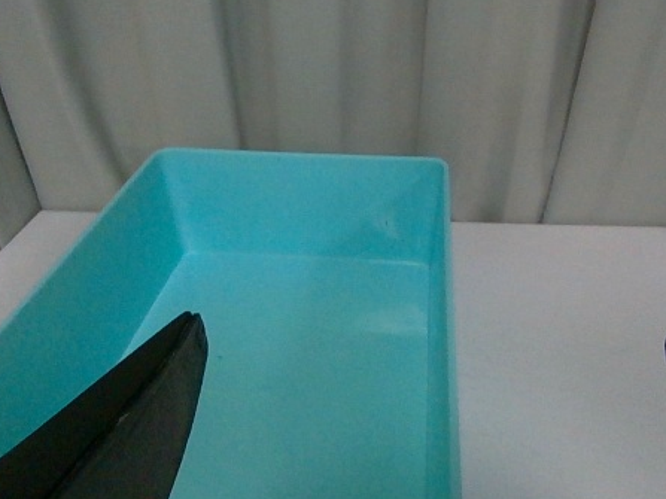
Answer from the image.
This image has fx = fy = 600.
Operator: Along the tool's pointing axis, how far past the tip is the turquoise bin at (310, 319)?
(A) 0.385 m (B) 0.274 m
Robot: (B) 0.274 m
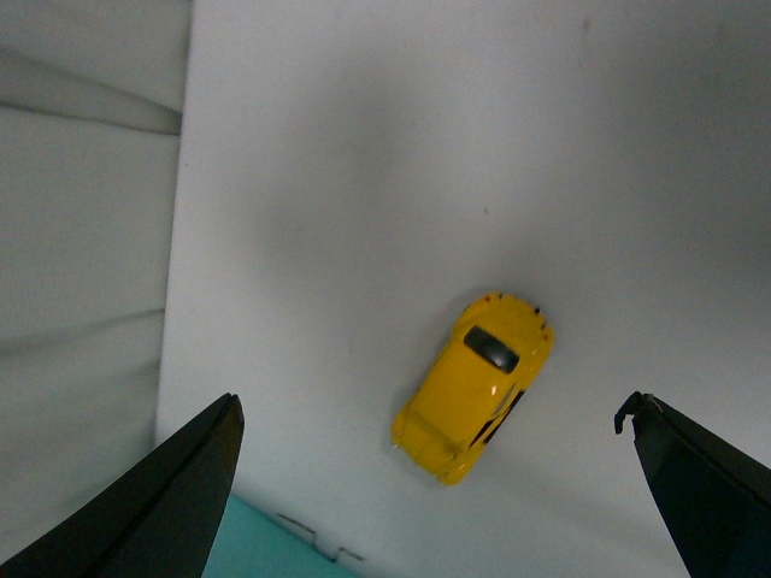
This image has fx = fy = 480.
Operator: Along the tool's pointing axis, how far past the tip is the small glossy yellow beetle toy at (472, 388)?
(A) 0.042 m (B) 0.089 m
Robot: (B) 0.089 m
